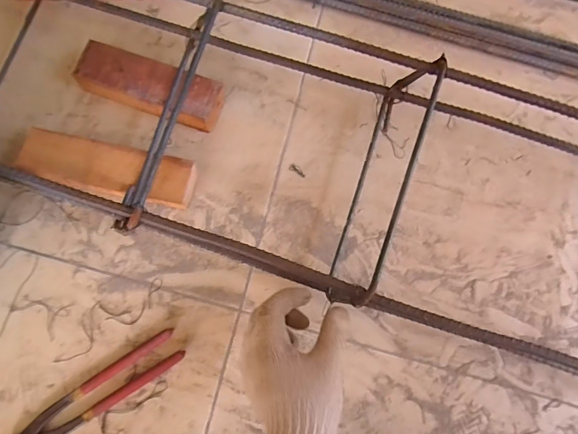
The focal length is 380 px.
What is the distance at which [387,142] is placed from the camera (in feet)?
1.80

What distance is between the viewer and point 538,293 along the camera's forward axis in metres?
0.52

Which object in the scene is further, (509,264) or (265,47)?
(265,47)

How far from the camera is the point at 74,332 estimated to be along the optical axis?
45.0cm

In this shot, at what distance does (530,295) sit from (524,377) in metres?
0.10

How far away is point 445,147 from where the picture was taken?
57.2cm

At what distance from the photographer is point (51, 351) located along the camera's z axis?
1.442 feet

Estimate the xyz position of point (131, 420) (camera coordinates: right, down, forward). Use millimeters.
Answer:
(-190, 244, 439)

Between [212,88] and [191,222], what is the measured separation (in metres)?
0.18

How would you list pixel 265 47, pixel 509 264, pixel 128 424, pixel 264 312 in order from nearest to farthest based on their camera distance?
pixel 264 312 < pixel 128 424 < pixel 509 264 < pixel 265 47

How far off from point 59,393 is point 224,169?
349mm

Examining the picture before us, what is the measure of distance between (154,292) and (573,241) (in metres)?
0.56

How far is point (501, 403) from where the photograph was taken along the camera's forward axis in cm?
48.8

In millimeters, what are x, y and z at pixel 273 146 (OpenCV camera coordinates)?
(-23, -101, 539)

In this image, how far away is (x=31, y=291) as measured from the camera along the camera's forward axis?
45.6cm

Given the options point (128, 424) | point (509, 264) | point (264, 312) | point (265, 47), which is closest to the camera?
point (264, 312)

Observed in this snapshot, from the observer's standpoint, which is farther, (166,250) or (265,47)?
(265,47)

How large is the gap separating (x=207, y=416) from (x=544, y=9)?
77.9cm

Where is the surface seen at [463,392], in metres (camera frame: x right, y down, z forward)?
(0.212, 0.214, 0.486)

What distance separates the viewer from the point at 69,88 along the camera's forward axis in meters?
0.53

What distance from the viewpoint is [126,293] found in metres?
0.47

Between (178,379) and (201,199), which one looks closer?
(178,379)

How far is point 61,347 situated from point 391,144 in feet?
1.67
